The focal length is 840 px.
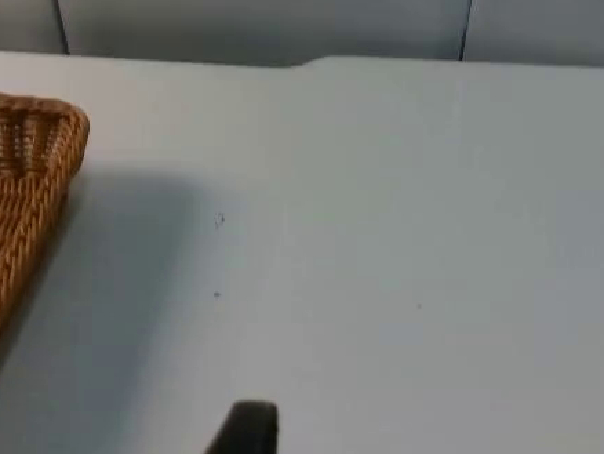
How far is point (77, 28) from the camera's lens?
0.87 meters

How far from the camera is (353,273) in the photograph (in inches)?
23.36

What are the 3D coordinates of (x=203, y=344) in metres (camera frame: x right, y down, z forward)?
(-0.064, 0.076, 0.543)

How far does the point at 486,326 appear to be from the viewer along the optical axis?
0.56 metres

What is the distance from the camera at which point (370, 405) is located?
50.7 centimetres

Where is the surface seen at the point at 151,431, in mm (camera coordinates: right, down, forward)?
(-88, 119, 492)

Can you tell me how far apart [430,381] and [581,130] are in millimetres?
322

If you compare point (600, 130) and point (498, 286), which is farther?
point (600, 130)

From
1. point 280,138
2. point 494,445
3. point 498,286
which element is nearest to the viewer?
point 494,445

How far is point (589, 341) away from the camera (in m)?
0.55

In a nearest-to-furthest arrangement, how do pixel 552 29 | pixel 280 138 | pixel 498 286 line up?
pixel 498 286 → pixel 280 138 → pixel 552 29

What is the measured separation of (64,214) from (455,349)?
1.017 feet

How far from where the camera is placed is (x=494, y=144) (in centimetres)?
71.7

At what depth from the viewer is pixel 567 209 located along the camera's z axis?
2.131 feet

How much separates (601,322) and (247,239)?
0.831 feet

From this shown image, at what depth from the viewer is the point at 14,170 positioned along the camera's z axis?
2.165 feet

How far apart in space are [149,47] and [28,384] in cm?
45.9

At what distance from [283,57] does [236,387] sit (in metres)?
0.45

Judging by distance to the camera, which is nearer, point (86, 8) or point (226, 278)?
point (226, 278)

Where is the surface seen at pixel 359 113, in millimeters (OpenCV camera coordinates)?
(51, -101, 750)

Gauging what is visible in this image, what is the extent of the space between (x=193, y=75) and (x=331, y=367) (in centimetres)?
37.6

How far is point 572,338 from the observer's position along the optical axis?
54.7cm

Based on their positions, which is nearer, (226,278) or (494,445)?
(494,445)
